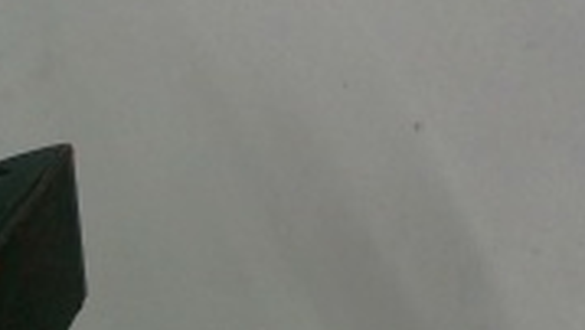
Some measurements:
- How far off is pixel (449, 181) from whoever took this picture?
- Roughly 179 mm.
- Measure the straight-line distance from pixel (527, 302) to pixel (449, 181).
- Roughly 36 mm.
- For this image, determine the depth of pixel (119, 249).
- Roughly 186 mm.
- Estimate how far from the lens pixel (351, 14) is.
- Roughly 183 mm.
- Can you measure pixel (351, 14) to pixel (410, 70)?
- Roughly 21 mm.
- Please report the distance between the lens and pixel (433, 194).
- Roughly 180 mm.
